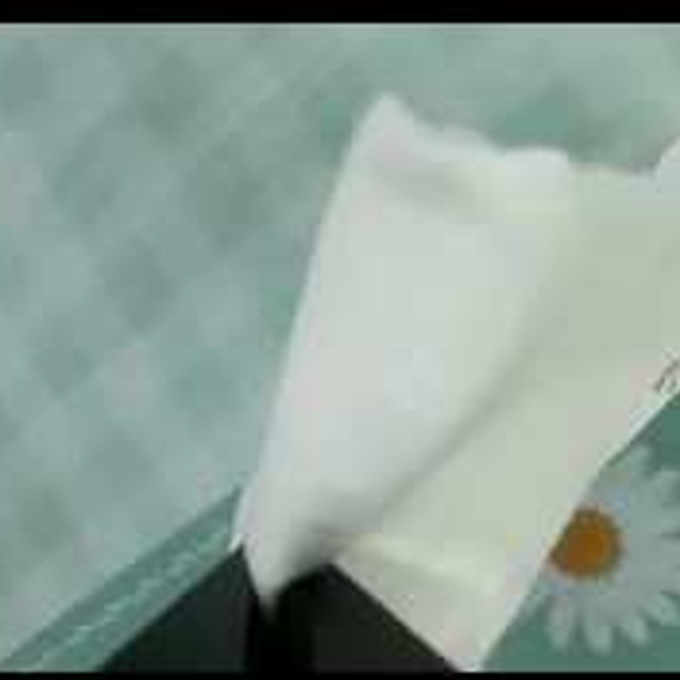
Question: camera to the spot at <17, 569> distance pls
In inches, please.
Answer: 24.3

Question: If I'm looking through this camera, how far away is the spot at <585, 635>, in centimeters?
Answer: 47.2

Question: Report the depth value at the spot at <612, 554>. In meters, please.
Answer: 0.465

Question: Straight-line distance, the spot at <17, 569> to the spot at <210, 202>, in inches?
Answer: 12.0

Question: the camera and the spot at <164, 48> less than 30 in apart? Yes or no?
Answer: Yes

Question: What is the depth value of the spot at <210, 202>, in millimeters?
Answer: 538

